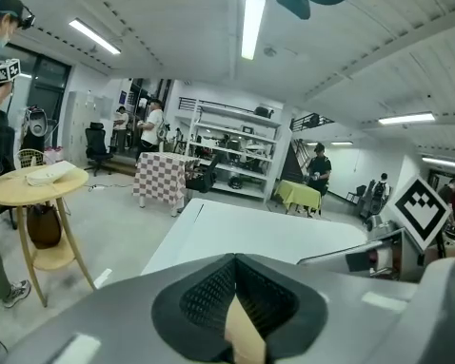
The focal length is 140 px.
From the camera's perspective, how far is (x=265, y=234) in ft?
1.317

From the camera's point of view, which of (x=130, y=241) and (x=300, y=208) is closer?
(x=130, y=241)

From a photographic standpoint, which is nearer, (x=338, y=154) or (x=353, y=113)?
(x=353, y=113)

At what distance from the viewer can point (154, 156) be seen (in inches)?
66.63

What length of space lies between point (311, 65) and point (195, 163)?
107.75 inches

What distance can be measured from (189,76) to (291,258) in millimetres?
4302

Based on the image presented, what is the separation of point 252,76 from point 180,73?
1.884 m

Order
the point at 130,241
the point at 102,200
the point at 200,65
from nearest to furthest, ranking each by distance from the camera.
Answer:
the point at 130,241 < the point at 102,200 < the point at 200,65

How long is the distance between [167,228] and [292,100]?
3.953 meters

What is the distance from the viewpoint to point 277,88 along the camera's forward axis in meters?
3.187

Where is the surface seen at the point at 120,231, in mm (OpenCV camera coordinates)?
(-1189, 540, 1341)

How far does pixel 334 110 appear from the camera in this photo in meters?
3.176

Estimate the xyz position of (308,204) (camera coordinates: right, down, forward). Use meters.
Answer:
(1.584, 0.445, 2.524)

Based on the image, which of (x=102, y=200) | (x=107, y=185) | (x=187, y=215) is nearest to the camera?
(x=187, y=215)

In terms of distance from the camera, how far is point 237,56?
2313 mm

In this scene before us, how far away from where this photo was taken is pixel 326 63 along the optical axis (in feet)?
5.598

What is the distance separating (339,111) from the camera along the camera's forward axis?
10.326 ft

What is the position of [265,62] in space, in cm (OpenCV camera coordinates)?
(73.1, -238.4, 228.9)

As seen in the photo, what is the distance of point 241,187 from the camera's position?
345.9 centimetres

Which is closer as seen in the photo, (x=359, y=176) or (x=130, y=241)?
(x=130, y=241)

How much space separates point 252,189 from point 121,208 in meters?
2.804

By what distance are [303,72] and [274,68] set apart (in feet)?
1.924

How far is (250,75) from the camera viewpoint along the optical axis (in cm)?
295.3
